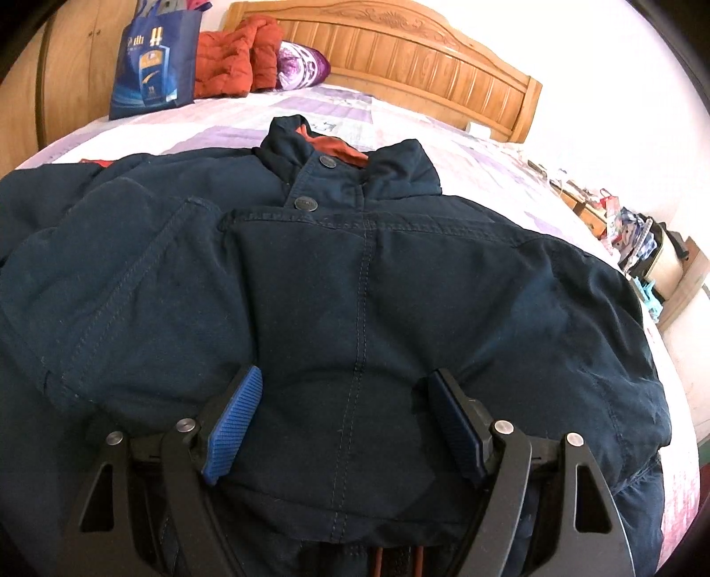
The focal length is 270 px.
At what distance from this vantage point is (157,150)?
0.957ft

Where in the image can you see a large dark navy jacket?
(355,266)

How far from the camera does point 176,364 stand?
100 mm

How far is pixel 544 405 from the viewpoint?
0.325ft

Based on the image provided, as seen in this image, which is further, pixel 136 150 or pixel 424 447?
pixel 136 150

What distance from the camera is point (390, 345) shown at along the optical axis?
0.399 ft

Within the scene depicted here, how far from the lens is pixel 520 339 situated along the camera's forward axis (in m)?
0.122

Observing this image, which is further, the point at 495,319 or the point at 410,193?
the point at 410,193

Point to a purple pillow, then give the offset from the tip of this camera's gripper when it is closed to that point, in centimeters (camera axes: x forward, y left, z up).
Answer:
(301,66), offset (70.2, 19.0, 100.9)

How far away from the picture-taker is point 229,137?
1.177ft

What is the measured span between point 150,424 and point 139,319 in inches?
1.93

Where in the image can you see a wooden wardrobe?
(66,89)

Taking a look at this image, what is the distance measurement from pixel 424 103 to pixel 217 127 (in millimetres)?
1398

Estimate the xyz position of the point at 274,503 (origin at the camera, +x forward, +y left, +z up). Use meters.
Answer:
(0.072, 0.025, -0.070)

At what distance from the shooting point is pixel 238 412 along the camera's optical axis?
0.271ft

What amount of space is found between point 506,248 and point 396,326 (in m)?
0.096

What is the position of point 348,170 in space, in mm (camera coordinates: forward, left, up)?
(243, -2, 123)

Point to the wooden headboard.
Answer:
(422, 58)

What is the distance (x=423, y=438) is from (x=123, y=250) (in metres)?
0.171

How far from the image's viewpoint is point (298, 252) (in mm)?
139

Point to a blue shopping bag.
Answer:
(153,58)

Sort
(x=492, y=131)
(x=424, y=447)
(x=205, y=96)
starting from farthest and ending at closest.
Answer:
1. (x=492, y=131)
2. (x=205, y=96)
3. (x=424, y=447)
